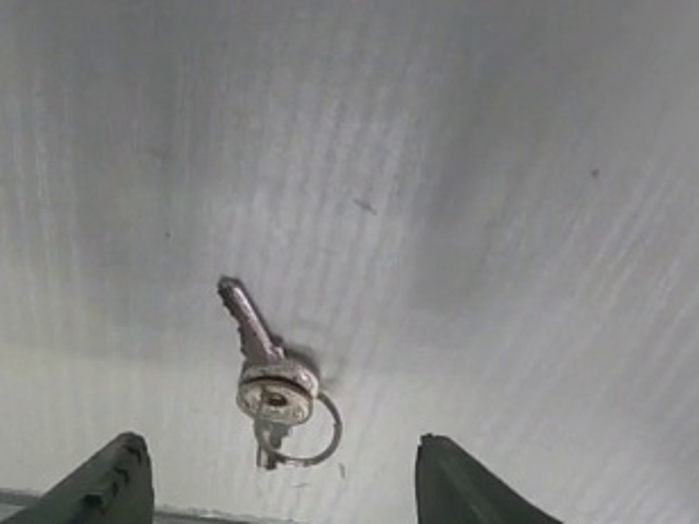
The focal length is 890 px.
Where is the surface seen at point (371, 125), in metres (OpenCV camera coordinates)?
(0.003, -0.019, 0.126)

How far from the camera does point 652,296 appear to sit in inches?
5.86

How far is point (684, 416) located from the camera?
0.173m

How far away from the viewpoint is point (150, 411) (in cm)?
17.8

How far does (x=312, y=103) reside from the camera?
0.404 ft

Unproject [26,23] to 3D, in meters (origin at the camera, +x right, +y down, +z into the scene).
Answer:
(-0.042, -0.031, 0.115)

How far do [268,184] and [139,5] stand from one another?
33mm

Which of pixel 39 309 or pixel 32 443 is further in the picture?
pixel 32 443

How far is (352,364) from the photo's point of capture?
0.540 feet

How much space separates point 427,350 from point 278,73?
6.3 cm

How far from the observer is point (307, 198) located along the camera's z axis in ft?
0.444

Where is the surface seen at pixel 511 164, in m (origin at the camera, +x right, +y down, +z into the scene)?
(0.023, -0.014, 0.130)

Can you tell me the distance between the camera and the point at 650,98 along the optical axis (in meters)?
0.121

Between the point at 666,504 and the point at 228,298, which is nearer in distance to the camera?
the point at 228,298

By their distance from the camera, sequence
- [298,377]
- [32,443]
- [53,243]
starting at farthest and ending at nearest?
1. [32,443]
2. [298,377]
3. [53,243]

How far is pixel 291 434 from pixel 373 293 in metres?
0.048

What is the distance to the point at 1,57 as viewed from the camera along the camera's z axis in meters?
0.119

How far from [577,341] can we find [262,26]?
80 mm

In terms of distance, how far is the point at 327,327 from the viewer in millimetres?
158

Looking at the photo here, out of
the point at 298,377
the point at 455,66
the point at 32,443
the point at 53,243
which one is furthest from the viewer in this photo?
the point at 32,443

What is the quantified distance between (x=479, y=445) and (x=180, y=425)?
0.063 m

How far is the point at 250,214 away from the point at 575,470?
0.097 metres

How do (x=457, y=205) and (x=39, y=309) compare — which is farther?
(x=39, y=309)
